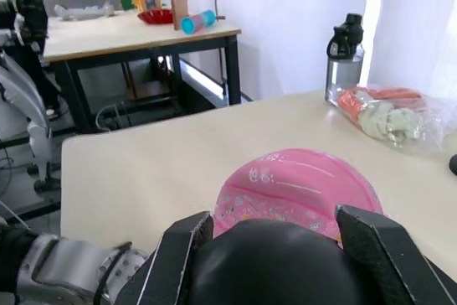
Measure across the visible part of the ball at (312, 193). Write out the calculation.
Real size ~ 16.9 cm
Opposite edges: (220, 191), (376, 196)
Apparent size = sqrt((376 - 220)**2 + (196 - 191)**2) = 156 px
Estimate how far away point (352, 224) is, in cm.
8.2
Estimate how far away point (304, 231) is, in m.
0.077
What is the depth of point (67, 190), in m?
0.578
